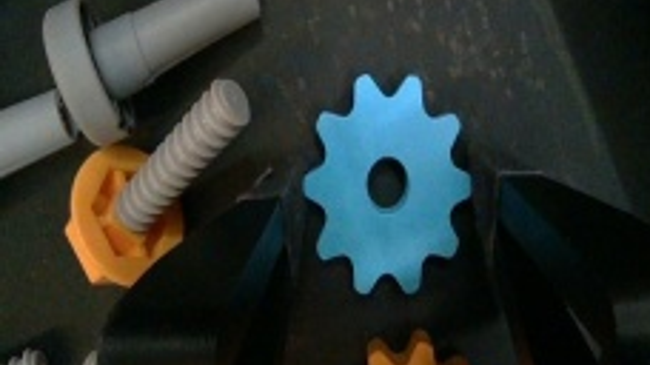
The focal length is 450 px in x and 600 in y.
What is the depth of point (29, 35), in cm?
13.8
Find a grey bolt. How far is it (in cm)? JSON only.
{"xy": [218, 115], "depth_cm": 10.7}
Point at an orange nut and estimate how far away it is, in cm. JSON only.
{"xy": [104, 249], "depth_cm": 11.6}
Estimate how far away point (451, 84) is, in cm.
14.3
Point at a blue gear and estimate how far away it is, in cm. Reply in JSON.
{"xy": [397, 240], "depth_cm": 13.7}
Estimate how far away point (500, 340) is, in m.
0.145
